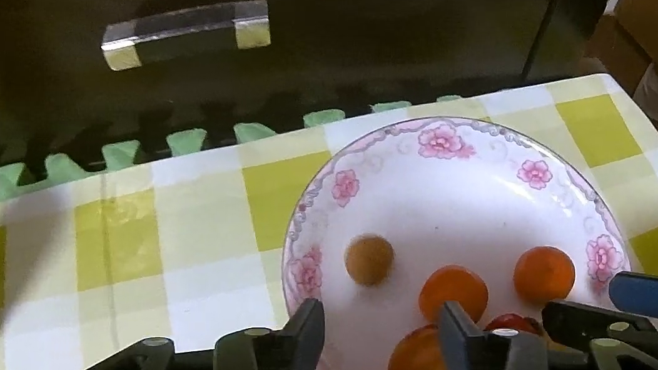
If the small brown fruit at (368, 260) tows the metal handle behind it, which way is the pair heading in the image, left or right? right
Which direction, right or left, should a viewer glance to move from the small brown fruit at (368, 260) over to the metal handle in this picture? left
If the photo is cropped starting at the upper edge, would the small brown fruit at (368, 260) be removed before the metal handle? no
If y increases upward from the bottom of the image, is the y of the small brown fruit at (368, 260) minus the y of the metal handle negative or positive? negative
